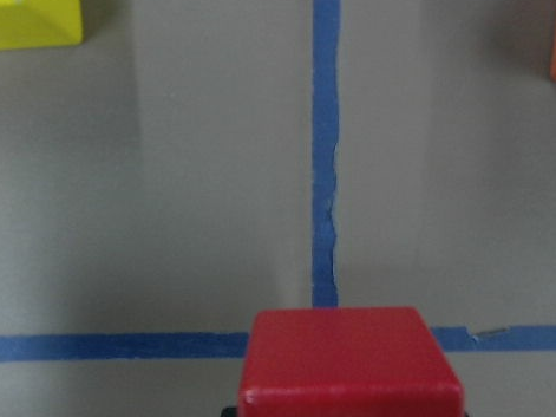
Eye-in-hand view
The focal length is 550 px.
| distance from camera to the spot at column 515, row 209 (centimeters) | 20.3 |
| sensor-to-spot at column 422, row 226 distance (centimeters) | 20.3 |
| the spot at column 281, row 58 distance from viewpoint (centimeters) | 20.2 |
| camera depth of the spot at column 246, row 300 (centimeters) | 20.5 |
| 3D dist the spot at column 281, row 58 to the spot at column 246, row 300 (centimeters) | 9.0 |
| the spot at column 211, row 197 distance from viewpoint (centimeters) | 20.4 |
